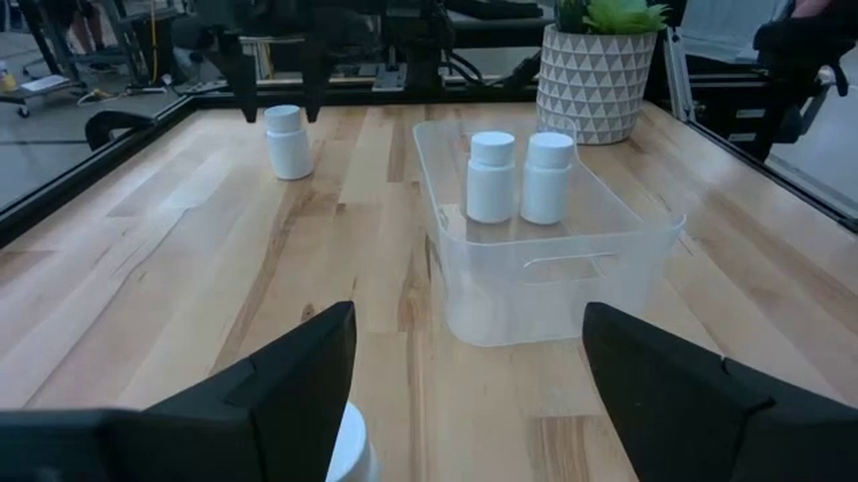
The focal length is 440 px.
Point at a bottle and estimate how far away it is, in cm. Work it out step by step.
Location: (489, 194)
Endpoints: (490, 131), (490, 222)
Apparent size = 222 - 131 = 91 px
True size ≈ 8.3 cm
Depth = focal length · true size / apparent size = 440 · 8.3 / 91 = 40.1 cm
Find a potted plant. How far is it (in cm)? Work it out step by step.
Location: (603, 31)
Endpoints: (542, 49), (645, 81)
Apparent size = √((645 - 542)² + (81 - 49)²) = 108 px
True size ≈ 15.1 cm
Depth = focal length · true size / apparent size = 440 · 15.1 / 108 = 61.5 cm
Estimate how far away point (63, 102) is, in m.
3.359
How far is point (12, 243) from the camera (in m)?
0.392
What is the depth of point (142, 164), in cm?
53.7
